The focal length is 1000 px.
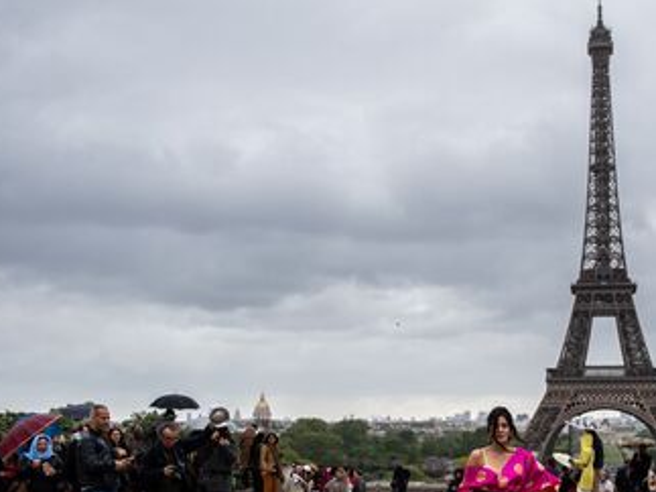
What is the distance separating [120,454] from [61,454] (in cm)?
134

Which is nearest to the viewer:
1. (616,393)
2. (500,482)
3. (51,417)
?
(500,482)

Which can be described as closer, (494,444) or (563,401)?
(494,444)

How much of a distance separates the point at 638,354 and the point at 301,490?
163ft

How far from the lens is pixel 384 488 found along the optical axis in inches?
1601

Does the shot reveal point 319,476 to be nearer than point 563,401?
Yes

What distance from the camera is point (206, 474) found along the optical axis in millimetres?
14328

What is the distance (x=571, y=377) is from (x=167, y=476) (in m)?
60.5

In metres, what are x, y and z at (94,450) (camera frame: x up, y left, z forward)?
(-2.18, 2.47, 10.83)

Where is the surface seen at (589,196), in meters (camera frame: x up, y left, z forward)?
(3.74, -19.58, 73.42)

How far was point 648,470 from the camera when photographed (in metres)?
20.7

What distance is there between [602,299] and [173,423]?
64.0 metres

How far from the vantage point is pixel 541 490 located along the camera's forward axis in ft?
22.5

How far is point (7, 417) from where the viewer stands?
37.3 meters

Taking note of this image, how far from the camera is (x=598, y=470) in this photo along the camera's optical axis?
17.8 metres

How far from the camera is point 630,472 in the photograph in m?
20.8

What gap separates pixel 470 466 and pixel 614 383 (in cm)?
6393

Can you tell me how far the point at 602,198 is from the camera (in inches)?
2874

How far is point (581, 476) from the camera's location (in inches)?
720

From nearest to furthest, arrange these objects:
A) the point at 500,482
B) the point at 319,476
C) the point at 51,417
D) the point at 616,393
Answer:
the point at 500,482 < the point at 51,417 < the point at 319,476 < the point at 616,393

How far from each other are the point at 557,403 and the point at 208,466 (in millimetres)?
56436

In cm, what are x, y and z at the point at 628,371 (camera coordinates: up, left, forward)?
(-875, -2105, 6798)
